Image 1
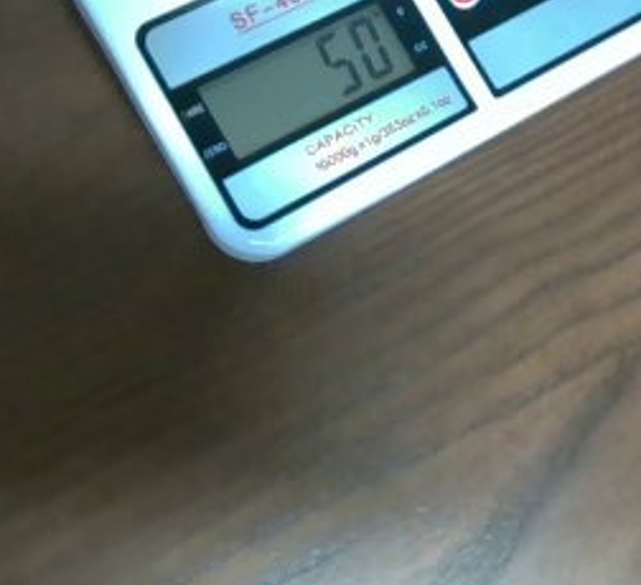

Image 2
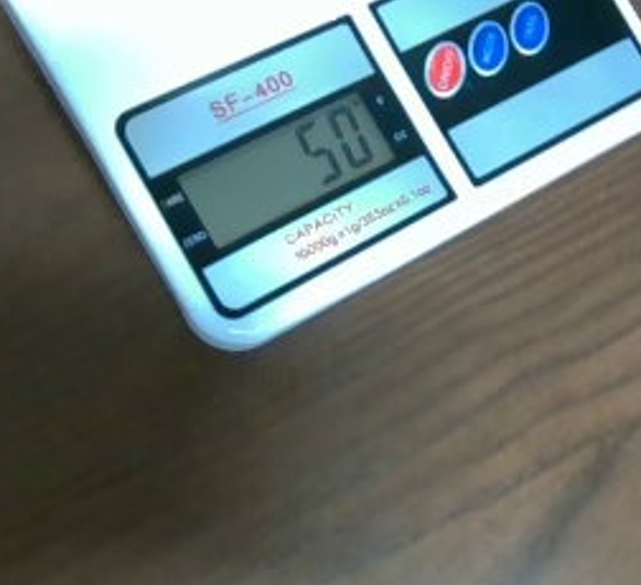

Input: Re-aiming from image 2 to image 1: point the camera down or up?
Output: down
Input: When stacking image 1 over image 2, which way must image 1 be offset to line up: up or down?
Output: down
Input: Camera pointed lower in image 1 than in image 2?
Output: yes
